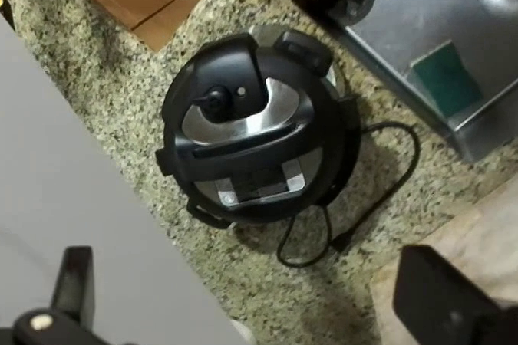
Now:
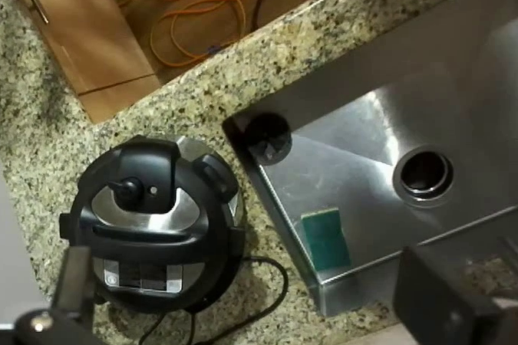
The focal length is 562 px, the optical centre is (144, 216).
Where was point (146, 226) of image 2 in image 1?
[246, 131]
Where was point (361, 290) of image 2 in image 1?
[502, 123]
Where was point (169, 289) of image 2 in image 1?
[292, 188]
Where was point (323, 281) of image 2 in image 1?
[457, 127]
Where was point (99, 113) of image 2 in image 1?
[158, 40]
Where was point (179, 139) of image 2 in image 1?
[249, 29]
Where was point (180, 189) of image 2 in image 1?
[270, 79]
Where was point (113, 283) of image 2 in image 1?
[231, 202]
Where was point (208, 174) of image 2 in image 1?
[294, 52]
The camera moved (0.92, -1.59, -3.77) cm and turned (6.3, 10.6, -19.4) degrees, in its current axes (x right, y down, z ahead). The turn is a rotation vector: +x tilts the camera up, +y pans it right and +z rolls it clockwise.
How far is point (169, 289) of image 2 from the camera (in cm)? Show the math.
Same point in image 1: (292, 188)
Lens distortion: small
With the camera's turn undone = (292, 188) rotated by (-6.3, -10.6, 19.4) degrees = (178, 281)
Disparity in x = 178 − 169 = 9 px, too small to triangulate
Depth ≈ 75.5 cm
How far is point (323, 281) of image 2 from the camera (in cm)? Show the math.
Same point in image 1: (457, 127)
Lens distortion: small
With the camera's turn undone = (457, 127) rotated by (-6.3, -10.6, 19.4) degrees = (334, 276)
Disparity in x = 334 − 323 = 11 px
Pixels from centre = 334 − 144 = 190 px
Depth = (focal length × move right − pixels from centre × move ahead) ÷ disparity = (562 × 0.92 − 190 × (-3.77)) ÷ 11 = (517.04 − (-716.3)) ÷ 11 = 1233.34 ÷ 11 = 112.1 cm
